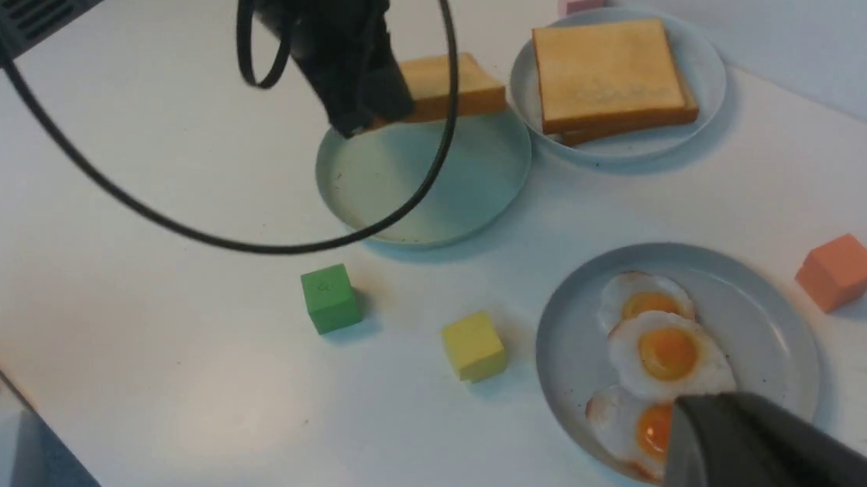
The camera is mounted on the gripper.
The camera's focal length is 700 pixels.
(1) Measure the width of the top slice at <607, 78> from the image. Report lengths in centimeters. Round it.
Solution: A grasp on the top slice at <607, 78> requires a jaw opening of about 11 centimeters.
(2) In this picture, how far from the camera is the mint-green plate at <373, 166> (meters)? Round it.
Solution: Seen from the camera, the mint-green plate at <373, 166> lies at a depth of 0.62 meters.
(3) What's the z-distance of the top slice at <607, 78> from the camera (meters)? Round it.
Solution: The depth of the top slice at <607, 78> is 0.60 meters.
